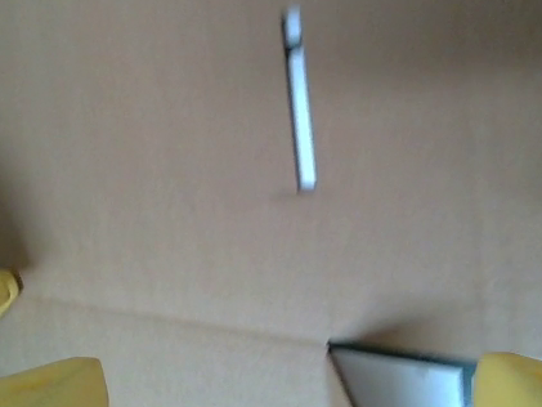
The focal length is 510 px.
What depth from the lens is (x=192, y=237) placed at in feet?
0.668

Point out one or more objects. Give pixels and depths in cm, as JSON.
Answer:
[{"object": "paper box", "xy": [162, 217], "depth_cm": 21.2}]

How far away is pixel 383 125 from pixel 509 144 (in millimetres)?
36

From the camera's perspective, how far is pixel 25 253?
0.916 ft

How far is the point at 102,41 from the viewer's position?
8.60 inches

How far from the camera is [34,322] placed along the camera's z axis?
0.284 m

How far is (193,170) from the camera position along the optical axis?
7.80 inches

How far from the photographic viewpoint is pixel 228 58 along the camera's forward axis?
18.1cm

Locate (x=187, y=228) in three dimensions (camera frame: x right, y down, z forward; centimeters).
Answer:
(-3.3, 1.0, 20.4)

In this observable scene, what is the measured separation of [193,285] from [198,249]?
0.016m

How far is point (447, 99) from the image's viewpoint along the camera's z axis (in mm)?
140

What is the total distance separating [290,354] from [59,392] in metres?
0.116

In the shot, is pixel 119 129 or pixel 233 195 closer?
pixel 233 195

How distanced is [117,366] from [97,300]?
0.033 m

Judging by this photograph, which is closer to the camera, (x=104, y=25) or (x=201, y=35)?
(x=201, y=35)

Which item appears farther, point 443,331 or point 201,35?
point 201,35

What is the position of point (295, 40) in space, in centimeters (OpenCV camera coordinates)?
(0.8, -5.3, 16.4)

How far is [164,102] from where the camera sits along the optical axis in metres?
0.202
